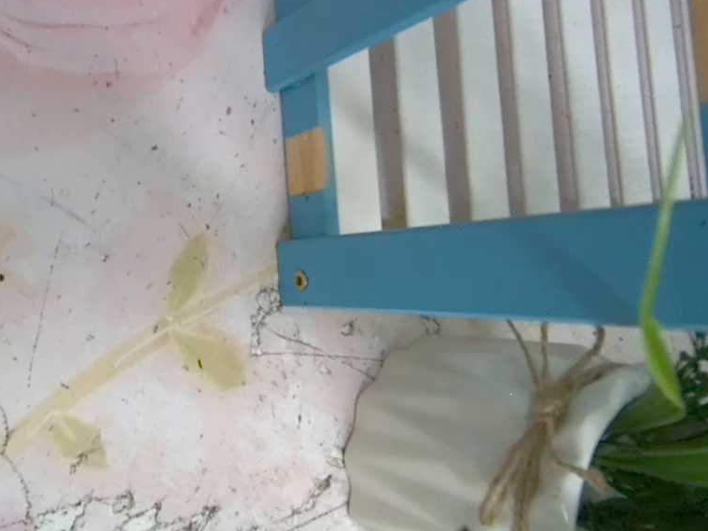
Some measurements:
Operator: What's the distance to pixel (x=616, y=9) from the camera position? A rough figure will do.
Robot: Roughly 32 cm from the viewpoint.
Operator: Give the 3D distance separating pixel (x=24, y=396) and pixel (x=409, y=133). A rough figure will do.
Robot: About 15 cm.
Operator: Pixel (x=582, y=138) vs pixel (x=167, y=517), which is nearer the lens?
Robot: Looks like pixel (x=167, y=517).
